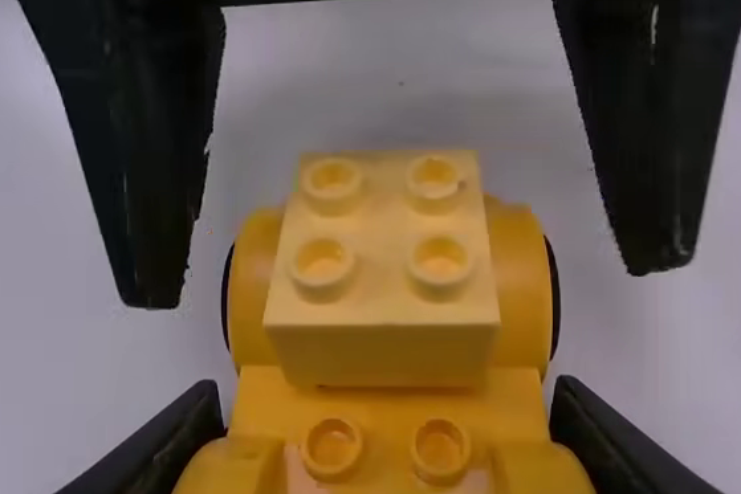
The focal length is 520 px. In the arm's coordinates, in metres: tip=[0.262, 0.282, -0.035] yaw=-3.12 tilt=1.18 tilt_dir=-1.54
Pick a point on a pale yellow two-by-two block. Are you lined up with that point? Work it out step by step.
Pale yellow two-by-two block: at (381, 345)
Spot straight below the gripper: (388, 409)
Error right in the picture ≈ -0.001 m
Error up in the picture ≈ -0.003 m
Picture right, in the arm's axes = (cos(yaw), sin(yaw)) = (cos(-3.12), sin(-3.12)) = (-1.000, -0.022)
Picture up, in the arm's axes = (-sin(yaw), cos(yaw)) = (0.022, -1.000)
Move = error right × picture right + error up × picture up = -0.001 × (-1.000, -0.022) + (-0.003) × (0.022, -1.000) = (0.001, 0.003) m
Target = tip + move = (0.262, 0.282) + (0.001, 0.003) = (0.263, 0.285) m
Distance to move = √(0.001² + 0.003²) = 0.003 m
Lined up (within 0.02 m)? 0.003 < 0.02, so yes
